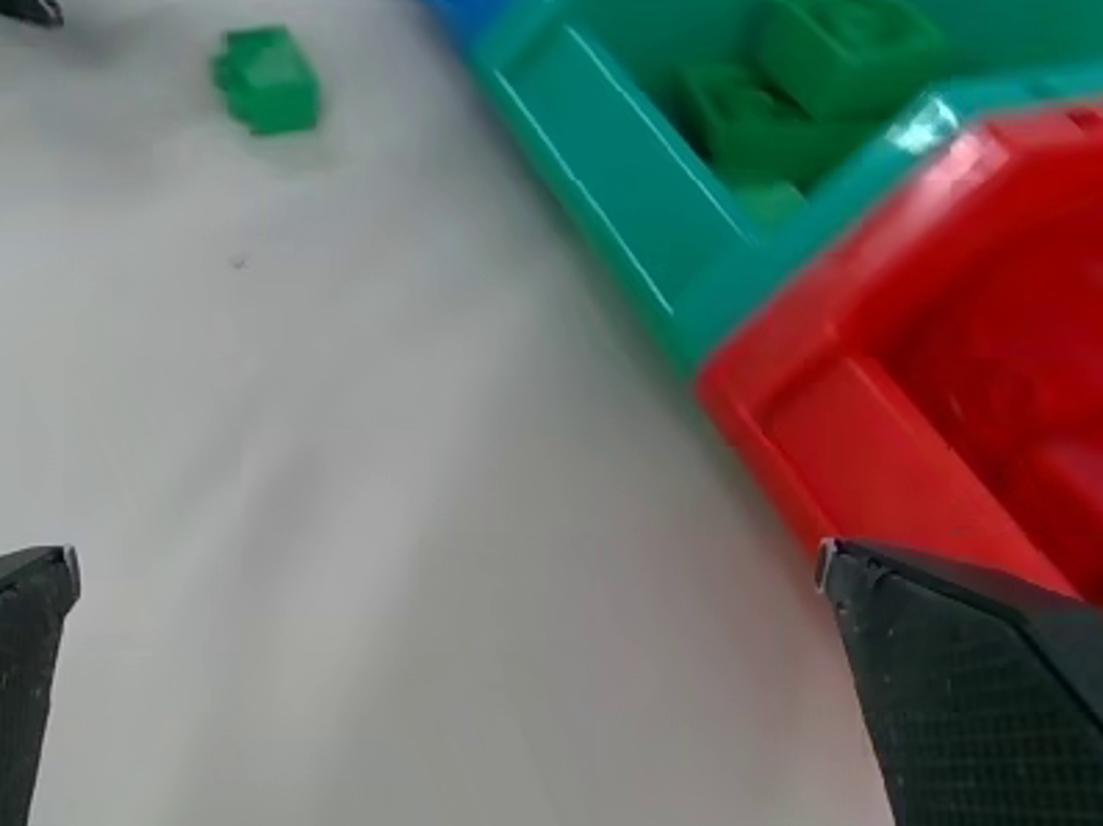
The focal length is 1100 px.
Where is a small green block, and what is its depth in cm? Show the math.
Location: (261, 73)
Endpoints: (258, 28), (273, 135)
Apparent size = sqrt((273 - 258)^2 + (135 - 28)^2) = 108 px
Real size: about 3.1 cm
Depth = focal length * real size / apparent size = 1100 * 3.1 / 108 = 31.6 cm
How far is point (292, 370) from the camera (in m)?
0.259
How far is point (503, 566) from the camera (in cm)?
22.3
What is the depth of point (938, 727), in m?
0.084
